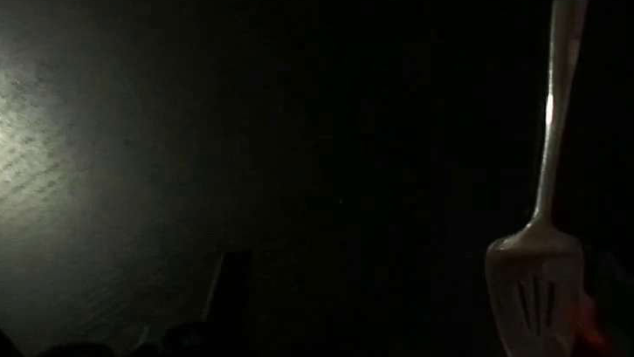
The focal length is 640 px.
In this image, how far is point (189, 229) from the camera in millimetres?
370

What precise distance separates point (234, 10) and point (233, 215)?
114mm

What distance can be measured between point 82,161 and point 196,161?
2.44 inches

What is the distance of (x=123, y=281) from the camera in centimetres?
37.7

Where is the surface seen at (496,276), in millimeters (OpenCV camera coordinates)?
(111, 61, 397)

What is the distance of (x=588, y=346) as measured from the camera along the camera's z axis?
0.409 metres

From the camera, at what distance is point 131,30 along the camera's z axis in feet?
1.092

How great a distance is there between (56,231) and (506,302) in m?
0.275

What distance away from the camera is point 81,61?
1.104 feet

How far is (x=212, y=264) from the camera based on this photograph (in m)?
0.378

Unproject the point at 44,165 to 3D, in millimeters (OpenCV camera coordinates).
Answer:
(-150, -7, 351)

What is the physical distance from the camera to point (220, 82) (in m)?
0.346

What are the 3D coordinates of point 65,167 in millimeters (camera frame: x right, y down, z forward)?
(-139, -6, 353)

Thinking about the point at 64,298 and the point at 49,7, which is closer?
the point at 49,7

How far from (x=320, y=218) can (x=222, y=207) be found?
0.188ft

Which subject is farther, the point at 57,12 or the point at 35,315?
the point at 35,315

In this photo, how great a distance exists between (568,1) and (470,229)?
13.9cm

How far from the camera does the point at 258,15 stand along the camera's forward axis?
0.337 meters

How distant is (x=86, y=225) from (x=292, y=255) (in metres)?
0.119

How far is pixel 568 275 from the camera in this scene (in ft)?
1.301
